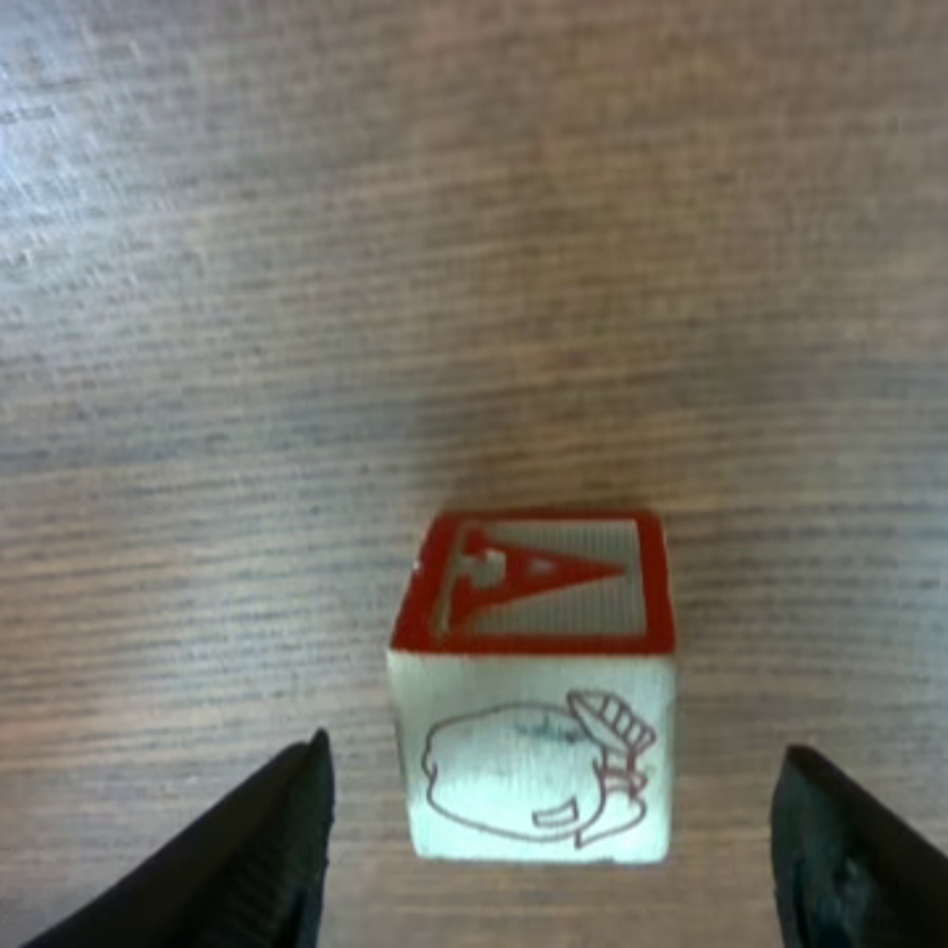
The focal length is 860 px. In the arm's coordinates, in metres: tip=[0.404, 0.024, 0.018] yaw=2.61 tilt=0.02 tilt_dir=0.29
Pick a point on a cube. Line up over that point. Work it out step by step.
Cube: at (527, 659)
Where the gripper would land: (551, 785)
Error right in the picture ~ -0.002 m
Error up in the picture ~ 0.021 m
Picture right, in the arm's axes = (cos(yaw), sin(yaw)) = (cos(2.61), sin(2.61)) = (-0.862, 0.507)
Picture up, in the arm's axes = (-sin(yaw), cos(yaw)) = (-0.507, -0.862)
Move = error right * picture right + error up * picture up = -0.002 * (-0.862, 0.507) + 0.021 * (-0.507, -0.862) = (-0.009, -0.019) m
New position = tip + move = (0.404, 0.024) + (-0.009, -0.019) = (0.395, 0.005) m
Distance to move = sqrt((-0.009)**2 + (-0.019)**2) = 0.021 m
Already lined up (within 0.02 m)? 0.021 >= 0.02, so no
